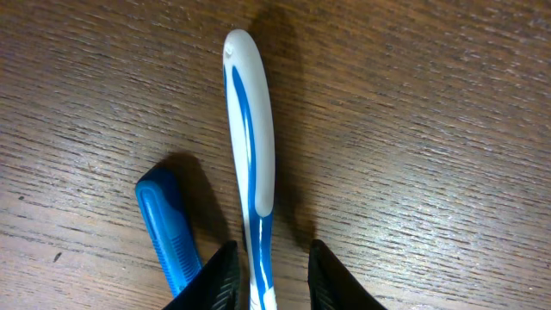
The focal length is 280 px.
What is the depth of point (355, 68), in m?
0.072
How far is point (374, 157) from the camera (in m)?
0.083
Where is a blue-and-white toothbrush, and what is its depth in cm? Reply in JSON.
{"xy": [247, 97], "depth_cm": 6.8}
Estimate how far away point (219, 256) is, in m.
0.080
